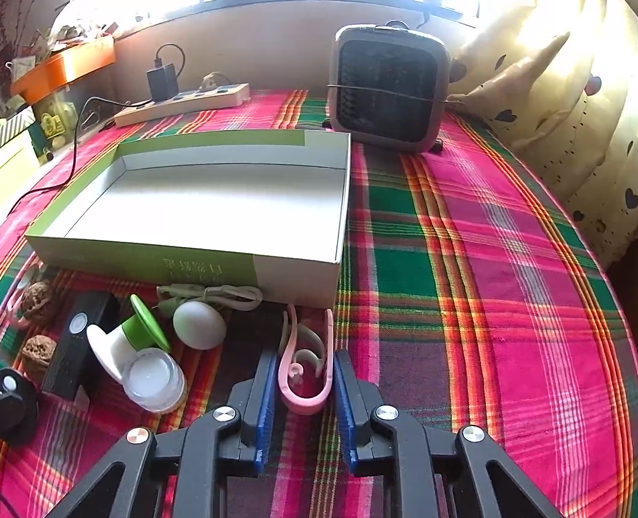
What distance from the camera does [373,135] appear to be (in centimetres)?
26.9

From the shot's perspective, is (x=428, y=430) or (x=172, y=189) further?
(x=172, y=189)

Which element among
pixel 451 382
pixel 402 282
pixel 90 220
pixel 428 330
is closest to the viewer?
pixel 451 382

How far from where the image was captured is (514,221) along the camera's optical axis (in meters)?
0.215

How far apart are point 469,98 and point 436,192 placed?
0.324 m

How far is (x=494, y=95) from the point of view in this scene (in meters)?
0.369

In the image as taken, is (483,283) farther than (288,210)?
No

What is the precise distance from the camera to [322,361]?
118 millimetres

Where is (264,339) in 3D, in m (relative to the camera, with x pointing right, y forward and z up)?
(-0.026, 0.133, -0.039)

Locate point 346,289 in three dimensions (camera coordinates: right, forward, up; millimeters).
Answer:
(15, 155, -16)

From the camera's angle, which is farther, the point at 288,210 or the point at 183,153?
the point at 183,153

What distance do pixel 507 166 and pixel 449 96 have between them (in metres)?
0.207

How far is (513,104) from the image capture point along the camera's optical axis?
374 mm

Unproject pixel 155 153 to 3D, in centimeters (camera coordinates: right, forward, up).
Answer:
(-16.0, 24.0, 11.0)

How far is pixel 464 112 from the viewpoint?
17.18 inches

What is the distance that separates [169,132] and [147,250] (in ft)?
0.967

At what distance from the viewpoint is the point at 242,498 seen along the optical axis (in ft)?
0.264

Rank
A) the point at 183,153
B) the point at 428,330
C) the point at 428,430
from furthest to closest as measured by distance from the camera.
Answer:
the point at 183,153 > the point at 428,330 > the point at 428,430

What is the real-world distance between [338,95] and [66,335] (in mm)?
295

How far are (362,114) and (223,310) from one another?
0.230 metres

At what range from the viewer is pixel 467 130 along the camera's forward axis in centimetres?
38.8

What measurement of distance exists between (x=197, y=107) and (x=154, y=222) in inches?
12.17

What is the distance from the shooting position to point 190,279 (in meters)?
0.138
